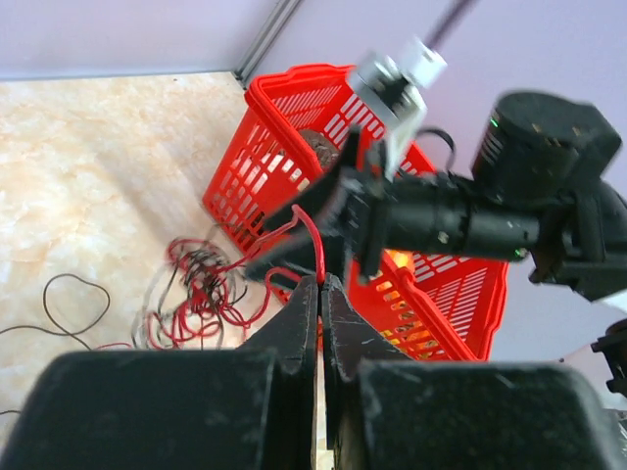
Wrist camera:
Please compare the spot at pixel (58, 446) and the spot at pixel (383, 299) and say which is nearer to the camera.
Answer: The spot at pixel (58, 446).
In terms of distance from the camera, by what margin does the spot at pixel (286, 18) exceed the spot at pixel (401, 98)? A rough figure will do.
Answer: 58 cm.
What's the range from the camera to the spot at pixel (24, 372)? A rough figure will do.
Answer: 38 cm.
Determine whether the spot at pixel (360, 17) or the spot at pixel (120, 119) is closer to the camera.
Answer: The spot at pixel (120, 119).
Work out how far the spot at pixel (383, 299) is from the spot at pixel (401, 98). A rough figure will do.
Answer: 31 cm.
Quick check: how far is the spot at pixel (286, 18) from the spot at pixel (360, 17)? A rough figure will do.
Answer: 17 cm.
